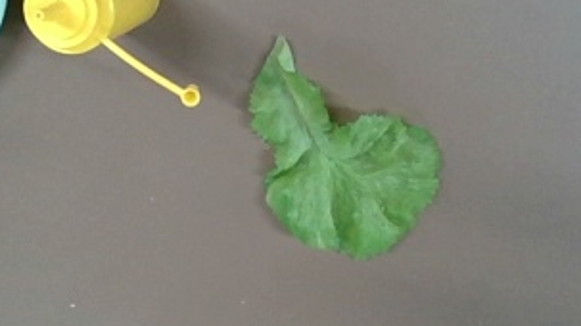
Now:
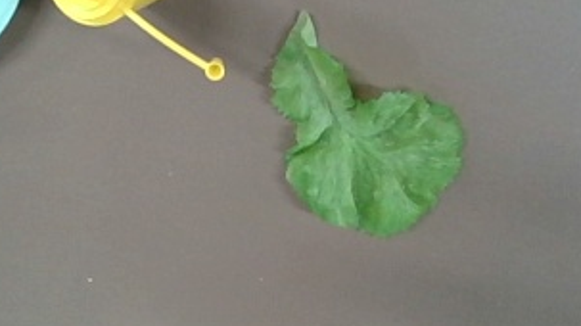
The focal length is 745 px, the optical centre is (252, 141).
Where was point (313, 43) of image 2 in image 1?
[290, 67]
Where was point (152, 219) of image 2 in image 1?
[134, 244]
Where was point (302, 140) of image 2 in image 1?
[281, 164]
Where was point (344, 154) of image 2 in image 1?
[323, 177]
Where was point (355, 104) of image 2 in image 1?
[333, 127]
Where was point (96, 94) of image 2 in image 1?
[77, 121]
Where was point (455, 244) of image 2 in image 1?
[435, 264]
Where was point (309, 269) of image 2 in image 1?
[291, 291]
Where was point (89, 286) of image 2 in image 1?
[71, 312]
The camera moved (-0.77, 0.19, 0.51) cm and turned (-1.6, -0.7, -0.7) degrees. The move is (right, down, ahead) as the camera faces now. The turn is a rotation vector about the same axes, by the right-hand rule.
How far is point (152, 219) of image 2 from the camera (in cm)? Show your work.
Match in image 1: (134, 244)
Lens distortion: small
Without the rotation = (134, 244) rotated by (1.6, 0.7, 0.7) degrees = (143, 221)
Shift in x = 143 - 152 = -9 px, too small to triangulate
Depth by eye ≈ 56.4 cm
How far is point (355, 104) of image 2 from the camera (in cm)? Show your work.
Match in image 1: (333, 127)
Lens distortion: small
Without the rotation = (333, 127) rotated by (1.6, 0.7, 0.7) degrees = (343, 107)
Shift in x = 343 - 355 = -12 px
Pixels from centre = 343 - 252 = 91 px
Depth = (focal length · move right - pixels from centre · move ahead) / shift = (745 · (-0.77) - 91 · 0.51) / (-12) = (-573.65 - 46.41) / (-12) = -620.06 / (-12) = 51.7 cm
